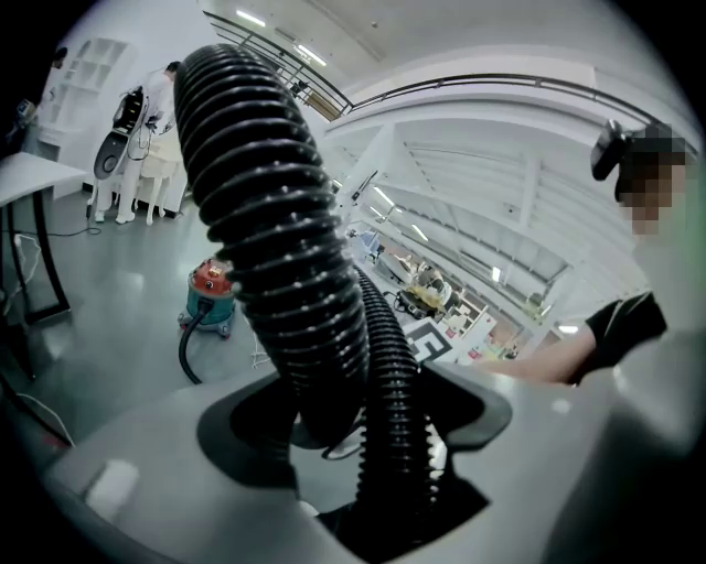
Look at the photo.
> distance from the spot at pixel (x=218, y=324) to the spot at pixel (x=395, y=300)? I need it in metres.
Measured point to point, the spot at pixel (x=218, y=324) and the spot at pixel (x=395, y=300) are 1.21 metres apart.
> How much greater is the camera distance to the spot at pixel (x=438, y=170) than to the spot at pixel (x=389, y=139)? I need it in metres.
The spot at pixel (x=438, y=170) is more remote from the camera than the spot at pixel (x=389, y=139) by 0.70 metres.
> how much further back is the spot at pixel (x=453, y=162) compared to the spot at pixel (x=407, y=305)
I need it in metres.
Along the optical axis, the spot at pixel (x=453, y=162) is offset behind the spot at pixel (x=407, y=305) by 0.84 metres.
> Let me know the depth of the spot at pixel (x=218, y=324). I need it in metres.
The range from the camera to the spot at pixel (x=218, y=324) is 0.87 metres.
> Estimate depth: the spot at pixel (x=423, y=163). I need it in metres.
The distance from the camera to the spot at pixel (x=423, y=163) comes out to 2.43 metres.
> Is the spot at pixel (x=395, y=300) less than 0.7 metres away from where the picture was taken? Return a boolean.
False
